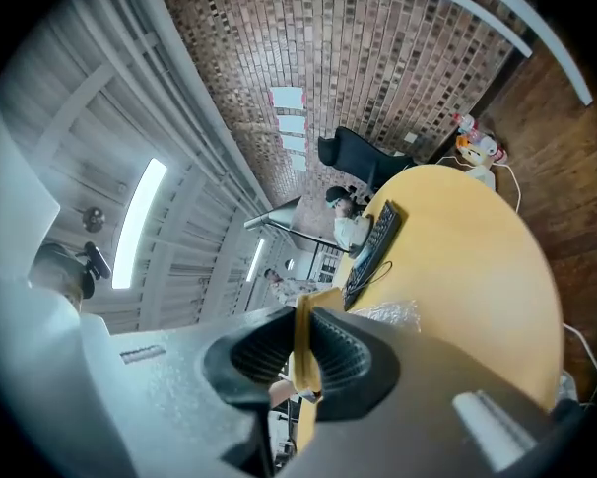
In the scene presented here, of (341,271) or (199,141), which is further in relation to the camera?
(199,141)

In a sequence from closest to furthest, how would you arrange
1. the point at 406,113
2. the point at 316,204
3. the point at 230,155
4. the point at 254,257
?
the point at 406,113
the point at 230,155
the point at 316,204
the point at 254,257

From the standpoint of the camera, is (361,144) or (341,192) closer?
(361,144)

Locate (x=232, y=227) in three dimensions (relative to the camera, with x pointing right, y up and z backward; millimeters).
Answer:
(-1531, 270, -3328)

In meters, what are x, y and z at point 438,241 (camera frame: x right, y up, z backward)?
(0.191, -0.006, -0.157)

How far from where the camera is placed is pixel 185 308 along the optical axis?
250.8 cm

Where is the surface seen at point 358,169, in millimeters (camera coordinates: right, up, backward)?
(514, 605, -1159)

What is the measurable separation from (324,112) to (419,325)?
154.8cm

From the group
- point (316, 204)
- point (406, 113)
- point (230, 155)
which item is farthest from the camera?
point (316, 204)

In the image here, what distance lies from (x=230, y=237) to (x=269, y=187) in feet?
4.754

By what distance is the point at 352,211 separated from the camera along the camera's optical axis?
4.255 feet

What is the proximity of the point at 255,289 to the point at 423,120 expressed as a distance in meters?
5.644

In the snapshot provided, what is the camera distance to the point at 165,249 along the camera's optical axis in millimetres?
1568

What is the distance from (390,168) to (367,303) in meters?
0.963

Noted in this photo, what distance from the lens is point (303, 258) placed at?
17.025 feet

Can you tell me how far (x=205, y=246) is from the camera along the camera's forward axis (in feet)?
8.986

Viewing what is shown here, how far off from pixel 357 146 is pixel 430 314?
1.140 metres

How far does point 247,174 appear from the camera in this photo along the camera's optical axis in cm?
265.0

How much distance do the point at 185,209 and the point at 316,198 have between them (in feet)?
7.110

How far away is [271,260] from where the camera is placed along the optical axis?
516.8 centimetres

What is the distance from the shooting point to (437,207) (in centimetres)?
17.1

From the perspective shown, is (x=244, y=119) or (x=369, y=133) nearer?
(x=369, y=133)

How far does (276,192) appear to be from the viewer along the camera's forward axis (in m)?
3.056
